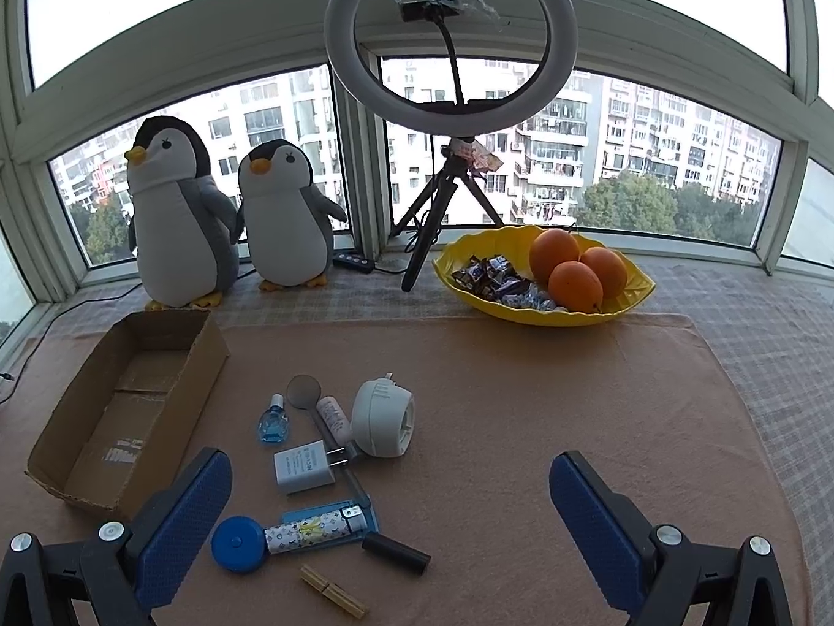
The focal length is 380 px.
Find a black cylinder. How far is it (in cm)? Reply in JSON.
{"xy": [395, 552], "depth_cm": 24.9}
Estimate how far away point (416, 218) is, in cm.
51.1
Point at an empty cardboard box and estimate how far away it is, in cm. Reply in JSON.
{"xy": [130, 413], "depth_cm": 37.2}
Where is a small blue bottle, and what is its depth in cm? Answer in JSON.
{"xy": [272, 427], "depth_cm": 34.4}
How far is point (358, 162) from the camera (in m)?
0.481
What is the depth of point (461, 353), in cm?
41.8
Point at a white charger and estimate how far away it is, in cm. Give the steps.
Pixel: (305, 466)
Opposite edges: (303, 445), (315, 487)
Size in pixels = √((315 - 303)² + (487 - 445)²) = 44 px
Physical size ≈ 3.7 cm
Distance from the camera = focal length · physical size / size in pixels = 380 · 3.7 / 44 = 32.0 cm
